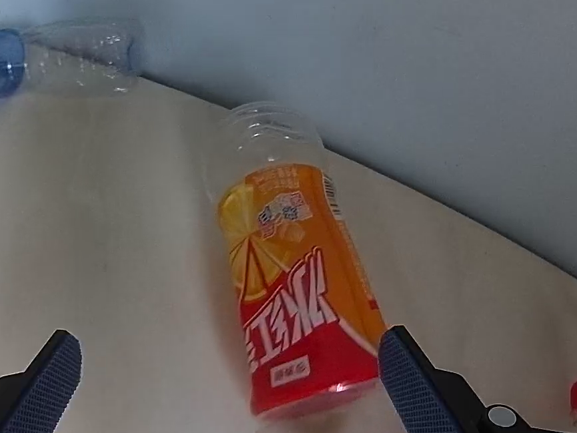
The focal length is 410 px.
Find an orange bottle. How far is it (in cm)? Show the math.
Pixel: (321, 301)
Edges: (244, 341), (379, 314)
Span in pixels = √((379 - 244)² + (341 - 314)²) = 138 px
Actual span ≈ 5.3 cm
Depth = focal length × actual span / span in pixels = 410 × 5.3 / 138 = 15.7 cm
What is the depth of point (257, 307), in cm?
15.7
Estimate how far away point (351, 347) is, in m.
0.134
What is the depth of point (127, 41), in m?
0.271
